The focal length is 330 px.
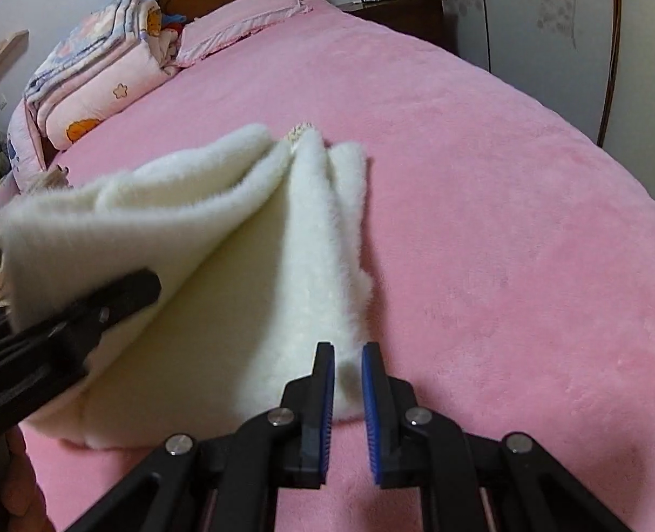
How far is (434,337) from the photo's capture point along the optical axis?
0.537 feet

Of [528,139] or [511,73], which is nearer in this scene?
[528,139]

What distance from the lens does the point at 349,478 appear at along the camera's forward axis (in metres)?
0.128

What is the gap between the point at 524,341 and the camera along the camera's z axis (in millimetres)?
145

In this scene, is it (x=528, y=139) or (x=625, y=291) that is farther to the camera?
(x=528, y=139)

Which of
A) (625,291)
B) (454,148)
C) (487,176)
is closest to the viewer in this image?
(625,291)

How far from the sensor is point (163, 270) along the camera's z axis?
0.165 metres

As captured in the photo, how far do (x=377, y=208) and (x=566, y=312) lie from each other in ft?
0.490

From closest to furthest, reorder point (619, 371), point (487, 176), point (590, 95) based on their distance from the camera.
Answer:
point (619, 371) → point (487, 176) → point (590, 95)

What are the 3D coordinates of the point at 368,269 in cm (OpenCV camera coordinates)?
(2.6, 0.2, 20.7)

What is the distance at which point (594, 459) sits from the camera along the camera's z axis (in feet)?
0.305

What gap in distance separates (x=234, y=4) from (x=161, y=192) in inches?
62.31

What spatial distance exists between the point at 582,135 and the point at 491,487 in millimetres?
339

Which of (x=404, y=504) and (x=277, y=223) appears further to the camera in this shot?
(x=277, y=223)

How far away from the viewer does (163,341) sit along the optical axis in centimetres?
18.4

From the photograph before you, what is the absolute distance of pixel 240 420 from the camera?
0.150 meters

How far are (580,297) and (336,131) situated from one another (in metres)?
0.288

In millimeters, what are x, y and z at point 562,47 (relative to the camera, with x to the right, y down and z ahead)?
(759, -730, 699)

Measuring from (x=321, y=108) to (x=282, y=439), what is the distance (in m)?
0.406

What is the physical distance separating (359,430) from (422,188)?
7.07 inches

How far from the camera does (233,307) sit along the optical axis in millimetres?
191

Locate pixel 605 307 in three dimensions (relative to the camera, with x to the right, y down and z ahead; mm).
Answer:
(155, 23, 136)

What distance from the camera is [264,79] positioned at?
1.892 ft
